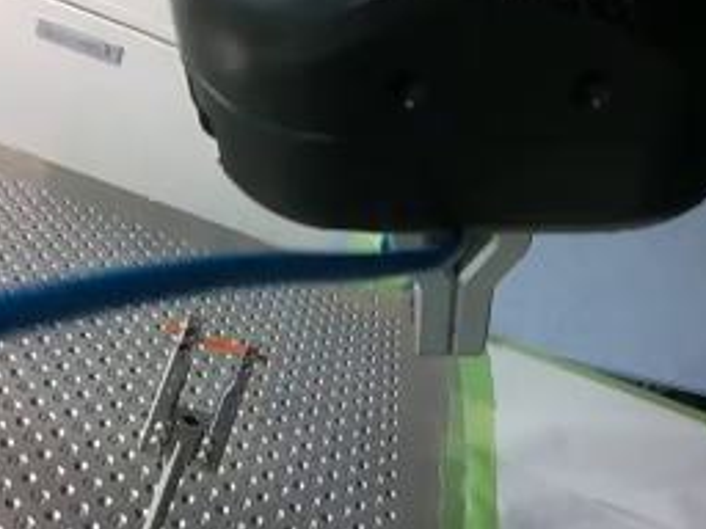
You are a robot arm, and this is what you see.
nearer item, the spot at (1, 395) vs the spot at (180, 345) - the spot at (180, 345)
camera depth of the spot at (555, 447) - 663 millimeters
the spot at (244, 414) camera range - 550 millimeters
